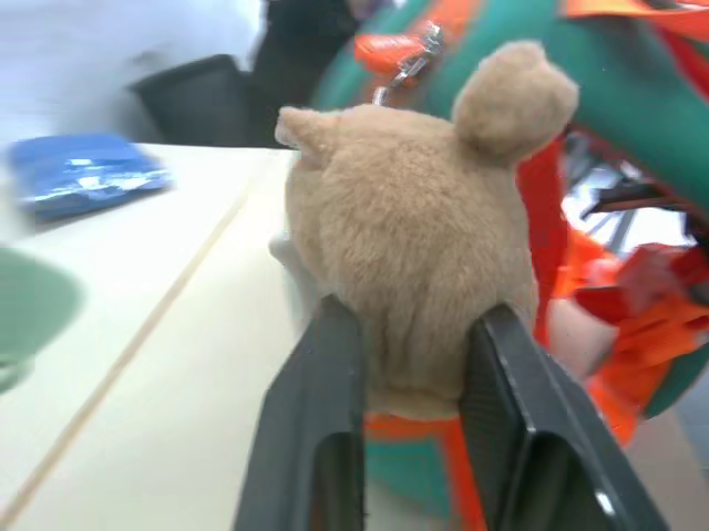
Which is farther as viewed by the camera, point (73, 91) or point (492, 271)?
point (73, 91)

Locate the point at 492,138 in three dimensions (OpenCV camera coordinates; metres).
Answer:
(0.026, -0.024, 0.082)

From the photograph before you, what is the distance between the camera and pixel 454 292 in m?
0.075

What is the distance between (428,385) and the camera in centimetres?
8.2

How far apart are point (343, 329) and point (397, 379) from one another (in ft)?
0.062

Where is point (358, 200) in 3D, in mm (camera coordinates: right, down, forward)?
(1, -12, 82)

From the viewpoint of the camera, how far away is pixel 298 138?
0.092m

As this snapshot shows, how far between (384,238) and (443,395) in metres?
0.032

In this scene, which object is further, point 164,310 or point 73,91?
point 73,91

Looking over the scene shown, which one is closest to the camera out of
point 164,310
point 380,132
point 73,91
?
point 380,132

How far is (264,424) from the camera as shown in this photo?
63mm

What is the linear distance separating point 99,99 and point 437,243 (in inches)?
37.91

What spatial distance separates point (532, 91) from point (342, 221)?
0.134 feet

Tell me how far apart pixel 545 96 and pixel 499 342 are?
1.73 inches

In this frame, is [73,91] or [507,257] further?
[73,91]

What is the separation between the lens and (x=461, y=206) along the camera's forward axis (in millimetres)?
79

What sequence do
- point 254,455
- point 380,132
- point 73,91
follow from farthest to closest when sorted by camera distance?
point 73,91, point 380,132, point 254,455

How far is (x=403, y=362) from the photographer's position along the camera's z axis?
0.267 ft

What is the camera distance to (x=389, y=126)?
90 mm

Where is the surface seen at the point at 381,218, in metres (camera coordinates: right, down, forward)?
(0.005, -0.009, 0.079)

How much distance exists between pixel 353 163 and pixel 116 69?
964 millimetres

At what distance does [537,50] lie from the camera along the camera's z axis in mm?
78

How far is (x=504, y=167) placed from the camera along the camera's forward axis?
0.287 ft
